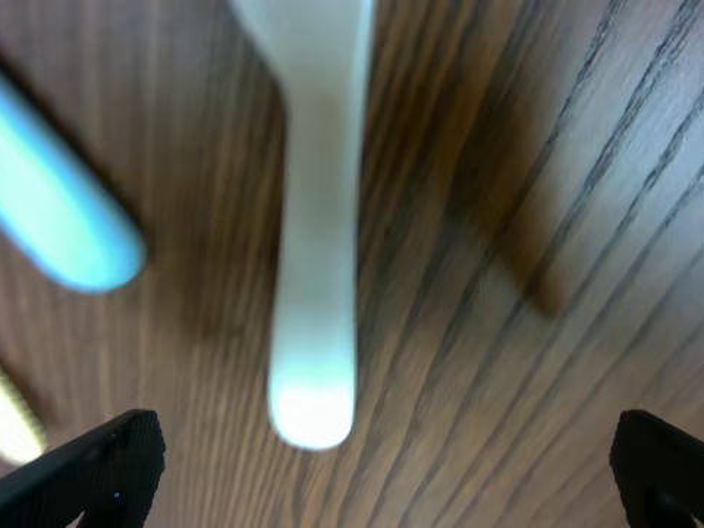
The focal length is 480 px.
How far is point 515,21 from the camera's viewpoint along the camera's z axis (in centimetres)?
7.3

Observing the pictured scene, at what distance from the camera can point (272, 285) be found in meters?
0.108

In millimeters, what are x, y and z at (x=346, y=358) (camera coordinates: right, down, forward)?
(-1, 23, 118)

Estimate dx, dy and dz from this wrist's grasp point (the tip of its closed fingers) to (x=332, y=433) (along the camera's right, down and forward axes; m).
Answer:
(-0.011, 0.012, 0.037)

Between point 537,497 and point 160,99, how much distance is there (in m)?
0.154

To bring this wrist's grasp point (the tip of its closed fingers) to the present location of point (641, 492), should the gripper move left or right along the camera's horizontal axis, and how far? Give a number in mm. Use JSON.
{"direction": "right", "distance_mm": 46}

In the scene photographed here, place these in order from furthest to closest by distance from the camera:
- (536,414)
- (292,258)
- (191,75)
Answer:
(536,414), (292,258), (191,75)

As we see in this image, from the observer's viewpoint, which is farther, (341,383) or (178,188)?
(341,383)

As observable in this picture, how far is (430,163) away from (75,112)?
0.214ft

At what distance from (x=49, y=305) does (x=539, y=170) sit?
0.375ft

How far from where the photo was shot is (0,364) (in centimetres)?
13.1

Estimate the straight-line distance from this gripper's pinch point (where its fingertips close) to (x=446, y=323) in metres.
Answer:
0.030

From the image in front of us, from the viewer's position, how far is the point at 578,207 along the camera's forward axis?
0.295 ft

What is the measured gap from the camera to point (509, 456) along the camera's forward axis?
0.137 meters

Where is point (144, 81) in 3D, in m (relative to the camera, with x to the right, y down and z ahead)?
(-0.036, -0.032, 0.084)

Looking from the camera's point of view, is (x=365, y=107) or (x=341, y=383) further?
(x=341, y=383)

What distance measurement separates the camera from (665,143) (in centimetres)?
8.1

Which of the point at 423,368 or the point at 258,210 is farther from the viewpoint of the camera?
the point at 423,368

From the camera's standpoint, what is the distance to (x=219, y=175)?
9.3cm

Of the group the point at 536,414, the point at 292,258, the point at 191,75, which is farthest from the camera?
the point at 536,414

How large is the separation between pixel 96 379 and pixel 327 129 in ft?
0.315

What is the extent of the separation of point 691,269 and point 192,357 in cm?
11.8

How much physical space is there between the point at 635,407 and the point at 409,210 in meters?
0.084

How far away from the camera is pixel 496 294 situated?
104 millimetres

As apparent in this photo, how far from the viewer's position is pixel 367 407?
13.0 centimetres

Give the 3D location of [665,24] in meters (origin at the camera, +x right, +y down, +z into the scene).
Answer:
(0.049, -0.038, 0.071)

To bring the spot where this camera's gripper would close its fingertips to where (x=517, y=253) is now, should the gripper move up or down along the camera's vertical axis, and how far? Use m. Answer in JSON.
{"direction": "up", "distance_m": 0.037}
